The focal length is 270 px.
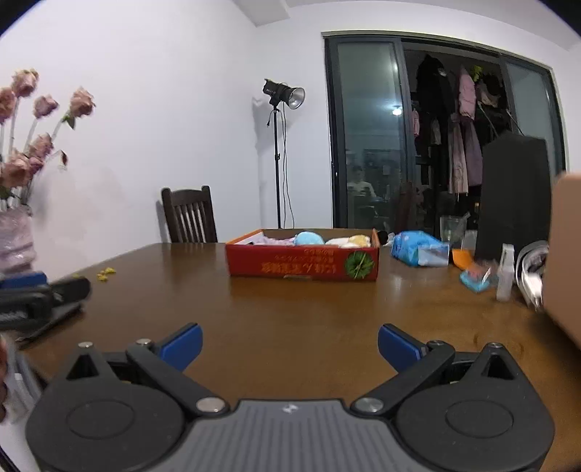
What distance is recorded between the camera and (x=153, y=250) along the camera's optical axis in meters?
0.921

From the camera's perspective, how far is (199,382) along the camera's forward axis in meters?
0.250

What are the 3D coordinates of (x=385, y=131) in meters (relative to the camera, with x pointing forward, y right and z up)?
(1.916, 0.769, 1.066)

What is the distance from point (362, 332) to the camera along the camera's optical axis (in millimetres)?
336

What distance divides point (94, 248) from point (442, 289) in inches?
40.07

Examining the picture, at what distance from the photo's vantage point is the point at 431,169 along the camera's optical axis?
2.953m

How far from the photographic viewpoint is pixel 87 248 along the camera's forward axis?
726 millimetres

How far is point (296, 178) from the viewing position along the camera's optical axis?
206.5 cm

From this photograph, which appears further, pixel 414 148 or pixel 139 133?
pixel 414 148

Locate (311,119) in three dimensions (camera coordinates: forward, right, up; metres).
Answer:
(1.920, 0.162, 1.128)

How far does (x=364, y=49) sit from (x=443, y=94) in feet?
2.962

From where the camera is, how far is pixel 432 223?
3.331m

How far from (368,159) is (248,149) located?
953 millimetres

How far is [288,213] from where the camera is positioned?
7.056 ft

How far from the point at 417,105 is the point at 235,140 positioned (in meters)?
2.155

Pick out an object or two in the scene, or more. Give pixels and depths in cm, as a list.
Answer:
- red box (303, 263): 54.1 cm

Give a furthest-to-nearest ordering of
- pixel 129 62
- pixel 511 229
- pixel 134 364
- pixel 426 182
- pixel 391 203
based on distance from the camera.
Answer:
pixel 426 182 > pixel 391 203 > pixel 129 62 > pixel 511 229 > pixel 134 364

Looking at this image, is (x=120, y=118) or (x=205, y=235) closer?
(x=120, y=118)
